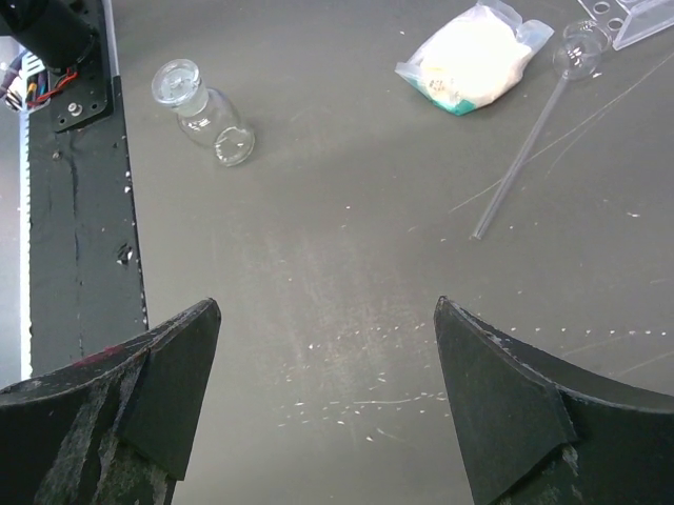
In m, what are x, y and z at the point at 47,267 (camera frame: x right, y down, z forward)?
(-0.273, 0.011, 0.386)

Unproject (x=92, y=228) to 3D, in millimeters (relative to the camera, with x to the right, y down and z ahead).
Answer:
(-231, -26, 387)

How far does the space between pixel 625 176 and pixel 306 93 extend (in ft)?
0.85

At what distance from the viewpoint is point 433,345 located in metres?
0.28

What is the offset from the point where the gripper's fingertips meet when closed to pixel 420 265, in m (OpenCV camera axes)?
(0.065, -0.013, 0.153)

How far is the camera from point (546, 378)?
8.1 cm

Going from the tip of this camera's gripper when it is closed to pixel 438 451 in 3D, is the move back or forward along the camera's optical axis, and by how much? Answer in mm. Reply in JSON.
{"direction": "forward", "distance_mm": 116}

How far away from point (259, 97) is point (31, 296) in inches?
11.14

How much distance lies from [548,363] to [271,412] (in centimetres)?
24.7

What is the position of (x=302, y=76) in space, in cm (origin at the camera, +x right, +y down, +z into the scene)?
(-3.1, -16.5, 37.8)

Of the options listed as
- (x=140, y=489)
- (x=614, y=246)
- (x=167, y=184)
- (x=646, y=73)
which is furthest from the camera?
(x=167, y=184)

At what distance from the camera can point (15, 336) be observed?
37.3cm

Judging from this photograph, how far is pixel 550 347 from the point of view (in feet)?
0.87

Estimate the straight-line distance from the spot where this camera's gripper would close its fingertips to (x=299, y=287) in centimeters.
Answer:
17.4

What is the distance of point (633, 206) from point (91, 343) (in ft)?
1.42

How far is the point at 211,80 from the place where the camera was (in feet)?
1.33

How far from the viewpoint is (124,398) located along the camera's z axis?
0.08 metres

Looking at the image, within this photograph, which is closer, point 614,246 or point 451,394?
point 451,394

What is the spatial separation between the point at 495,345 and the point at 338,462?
8.51 inches

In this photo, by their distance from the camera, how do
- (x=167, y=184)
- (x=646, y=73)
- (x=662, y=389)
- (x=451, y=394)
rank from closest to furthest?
(x=451, y=394) < (x=662, y=389) < (x=646, y=73) < (x=167, y=184)

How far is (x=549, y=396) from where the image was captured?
0.239ft

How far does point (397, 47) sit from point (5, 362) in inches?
17.65

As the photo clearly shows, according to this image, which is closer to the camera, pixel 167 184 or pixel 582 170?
pixel 582 170

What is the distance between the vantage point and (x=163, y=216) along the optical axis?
0.37m

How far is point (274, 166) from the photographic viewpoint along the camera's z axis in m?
0.36

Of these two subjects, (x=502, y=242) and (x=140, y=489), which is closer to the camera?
(x=140, y=489)

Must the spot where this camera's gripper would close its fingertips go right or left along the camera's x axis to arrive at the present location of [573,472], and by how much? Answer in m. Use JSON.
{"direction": "right", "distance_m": 0.042}
